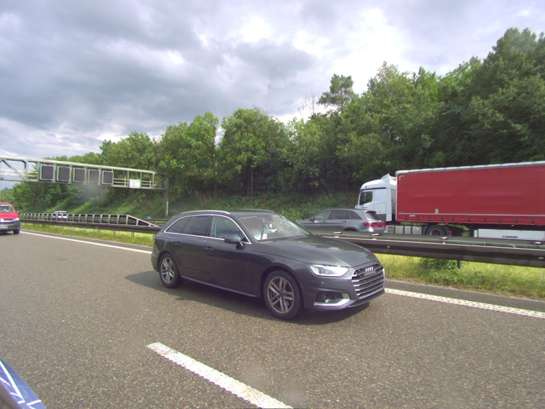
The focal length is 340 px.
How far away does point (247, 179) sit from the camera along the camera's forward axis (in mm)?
54801

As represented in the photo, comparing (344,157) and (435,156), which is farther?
(344,157)

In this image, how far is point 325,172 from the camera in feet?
141

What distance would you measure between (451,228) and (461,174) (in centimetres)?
746

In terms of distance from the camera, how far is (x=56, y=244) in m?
15.0

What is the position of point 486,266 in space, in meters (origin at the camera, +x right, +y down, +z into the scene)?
(4.60, 1.30, 7.27)

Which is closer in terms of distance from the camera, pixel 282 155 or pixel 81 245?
pixel 81 245

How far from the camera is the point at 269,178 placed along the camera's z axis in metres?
50.3

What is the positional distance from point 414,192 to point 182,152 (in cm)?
4273

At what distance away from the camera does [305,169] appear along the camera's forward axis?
4139 cm

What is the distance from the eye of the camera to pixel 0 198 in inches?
1641

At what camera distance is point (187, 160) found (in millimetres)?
60175

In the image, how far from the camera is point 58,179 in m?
45.5

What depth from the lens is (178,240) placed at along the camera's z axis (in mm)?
5993

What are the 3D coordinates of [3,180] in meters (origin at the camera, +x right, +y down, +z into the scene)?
(-32.60, -2.86, 41.53)

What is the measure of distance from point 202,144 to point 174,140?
4733mm

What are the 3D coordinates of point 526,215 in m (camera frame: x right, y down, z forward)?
(12.02, 0.48, 15.98)

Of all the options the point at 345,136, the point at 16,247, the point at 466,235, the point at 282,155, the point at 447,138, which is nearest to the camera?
the point at 466,235

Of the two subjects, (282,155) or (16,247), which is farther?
(282,155)

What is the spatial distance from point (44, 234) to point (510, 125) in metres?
35.9

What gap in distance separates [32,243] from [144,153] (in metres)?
60.4

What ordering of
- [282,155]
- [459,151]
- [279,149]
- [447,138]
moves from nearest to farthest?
1. [459,151]
2. [447,138]
3. [282,155]
4. [279,149]

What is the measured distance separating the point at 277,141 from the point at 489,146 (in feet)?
95.2
